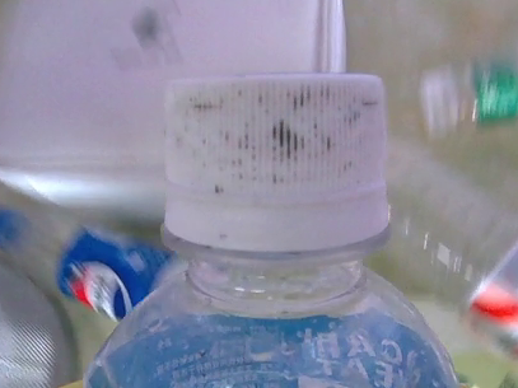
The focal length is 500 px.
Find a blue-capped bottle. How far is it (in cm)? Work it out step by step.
Position in the image: (99, 267)
Opposite edges: (63, 293), (85, 226)
Apparent size = sqrt((85 - 63)^2 + (293 - 226)^2) = 71 px
True size ≈ 4.9 cm
Distance = focal length * true size / apparent size = 500 * 4.9 / 71 = 34.5 cm
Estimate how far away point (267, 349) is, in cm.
6.7
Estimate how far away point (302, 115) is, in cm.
6.6
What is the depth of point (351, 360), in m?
0.067
